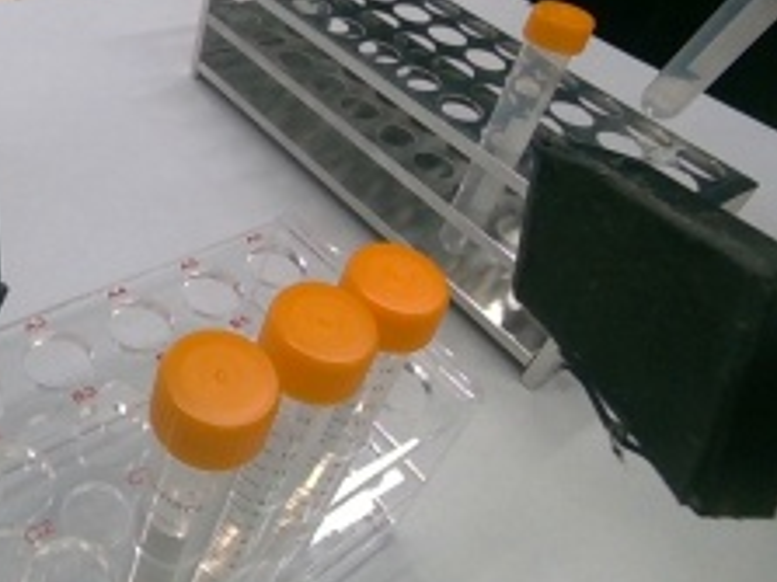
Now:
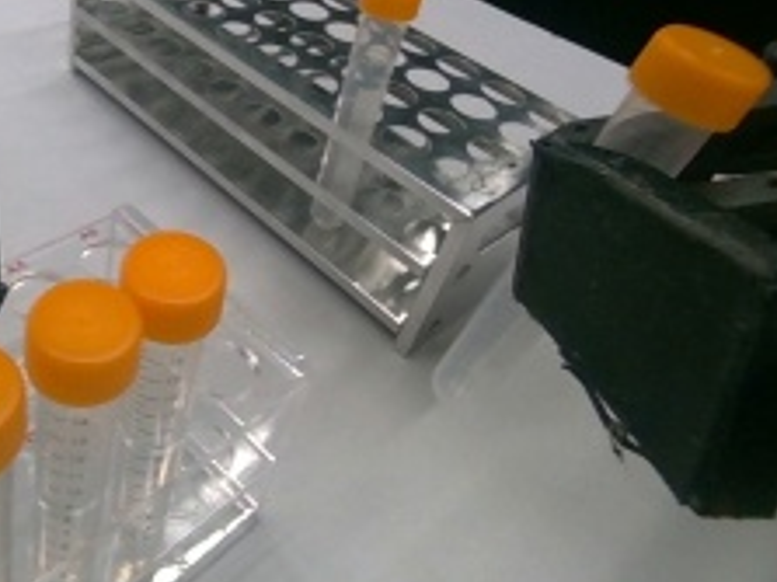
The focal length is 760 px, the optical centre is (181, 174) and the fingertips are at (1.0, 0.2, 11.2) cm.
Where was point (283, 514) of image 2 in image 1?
[418, 535]
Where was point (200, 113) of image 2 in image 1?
[331, 127]
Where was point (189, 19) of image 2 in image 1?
[329, 34]
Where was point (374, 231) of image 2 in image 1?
[510, 260]
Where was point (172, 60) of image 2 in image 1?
[303, 73]
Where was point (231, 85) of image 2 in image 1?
[363, 102]
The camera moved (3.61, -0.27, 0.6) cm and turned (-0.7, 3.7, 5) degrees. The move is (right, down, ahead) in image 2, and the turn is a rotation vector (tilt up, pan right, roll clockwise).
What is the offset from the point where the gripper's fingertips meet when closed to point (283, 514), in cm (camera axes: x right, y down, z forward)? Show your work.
In image 1: (418, 535)
Lens distortion: small
Corrected for the turn = (418, 535) rotated by (0.7, -3.7, -5) degrees = (393, 498)
Shift in x = 393 - 283 = 110 px
Pixels from centre = 393 - 181 = 212 px
Depth = (focal length · move right - pixels from centre · move ahead) / shift = (760 · 3.61 - 212 · 0.6) / 110 = (2743.6 - 127.2) / 110 = 2616.4 / 110 = 23.8 cm
Right of the camera = (x - centre x) · depth / focal length = (283 - 181) · 23.8 / 760 = 3.2 cm
Down from the camera = (y - centre y) · depth / focal length = (514 - 174) · 23.8 / 760 = 10.6 cm
From the fingertips = (right, down, depth) - fingertips = (3.2, 10.6, 23.8) - (1.0, 0.2, 11.2) = (2.2, 10.4, 12.6) cm
Between the fingers? no
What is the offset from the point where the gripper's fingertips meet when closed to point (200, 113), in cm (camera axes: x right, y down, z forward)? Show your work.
In image 1: (331, 127)
Lens distortion: small
Corrected for the turn = (331, 127) rotated by (0.7, -3.7, -5) degrees = (276, 108)
Shift in x = 276 - 200 = 76 px
Pixels from centre = 276 - 181 = 95 px
Depth = (focal length · move right - pixels from centre · move ahead) / shift = (760 · 3.61 - 95 · 0.6) / 76 = (2743.6 - 57) / 76 = 2686.6 / 76 = 35.4 cm
Right of the camera = (x - centre x) · depth / focal length = (200 - 181) · 35.4 / 760 = 0.9 cm
Down from the camera = (y - centre y) · depth / focal length = (113 - 174) · 35.4 / 760 = -2.8 cm
From the fingertips = (right, down, depth) - fingertips = (0.9, -2.8, 35.4) - (1.0, 0.2, 11.2) = (-0.1, -3.0, 24.2) cm
Between the fingers? no
